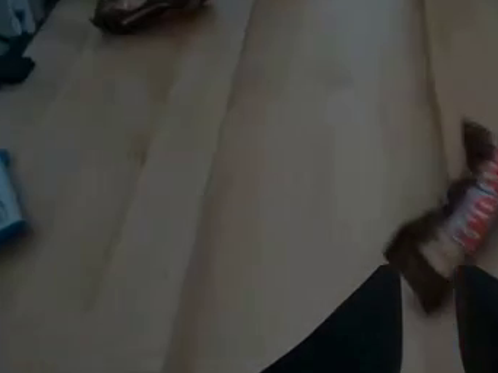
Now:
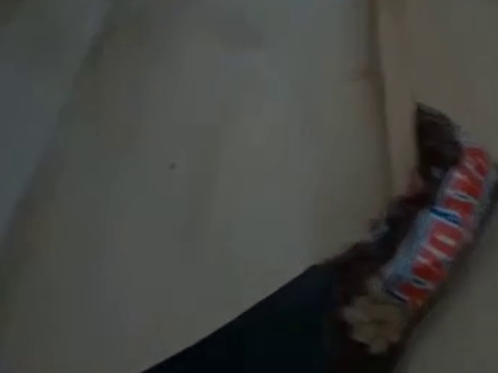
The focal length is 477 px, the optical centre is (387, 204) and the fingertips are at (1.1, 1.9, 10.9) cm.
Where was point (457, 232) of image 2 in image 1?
[494, 201]
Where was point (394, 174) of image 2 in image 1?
[450, 165]
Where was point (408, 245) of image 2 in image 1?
[462, 210]
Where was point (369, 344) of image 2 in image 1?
[440, 271]
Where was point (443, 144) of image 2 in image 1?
[482, 147]
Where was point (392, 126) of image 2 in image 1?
[446, 135]
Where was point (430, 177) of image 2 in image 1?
[474, 167]
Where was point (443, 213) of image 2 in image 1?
[484, 189]
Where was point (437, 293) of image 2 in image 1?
[483, 242]
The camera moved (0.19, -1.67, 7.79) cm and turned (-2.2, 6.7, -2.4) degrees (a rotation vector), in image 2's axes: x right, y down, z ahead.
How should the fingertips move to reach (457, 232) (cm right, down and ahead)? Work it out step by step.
In image 1: (494, 201)
Lens distortion: small
Without the rotation = (494, 201) rotated by (2.2, -6.7, 2.4) degrees = (437, 186)
Parallax in y = 186 - 232 = -46 px
Pixels from centre = 186 - 204 = -18 px
Depth = (focal length × move down - pixels from centre × move ahead) / parallax = (477 × (-1.67) - (-18) × 7.79) / (-46) = (-796.59 - (-140.22)) / (-46) = -656.37 / (-46) = 14.3 cm
Right of the camera = (x - centre x) × depth / focal length = (457 - 387) × 14.3 / 477 = 2.1 cm
Down from the camera = (y - centre y) × depth / focal length = (232 - 204) × 14.3 / 477 = 0.8 cm
From the fingertips = (right, down, depth) - fingertips = (2.1, 0.8, 14.3) - (1.1, 1.9, 10.9) = (1.0, -1.1, 3.4) cm
Would closing now pinch that exact spot? no
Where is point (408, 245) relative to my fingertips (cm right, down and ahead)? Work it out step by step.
In image 1: (462, 210)
Lens distortion: small
Without the rotation = (462, 210) rotated by (2.2, -6.7, 2.4) degrees = (406, 194)
Parallax in y = 194 - 245 = -51 px
Pixels from centre = 194 - 204 = -10 px
Depth = (focal length × move down - pixels from centre × move ahead) / parallax = (477 × (-1.67) - (-10) × 7.79) / (-51) = (-796.59 - (-77.9)) / (-51) = -718.69 / (-51) = 14.1 cm
Right of the camera = (x - centre x) × depth / focal length = (408 - 387) × 14.1 / 477 = 0.6 cm
Down from the camera = (y - centre y) × depth / focal length = (245 - 204) × 14.1 / 477 = 1.2 cm
From the fingertips = (right, down, depth) - fingertips = (0.6, 1.2, 14.1) - (1.1, 1.9, 10.9) = (-0.5, -0.7, 3.2) cm
Would closing now pinch that exact spot? no
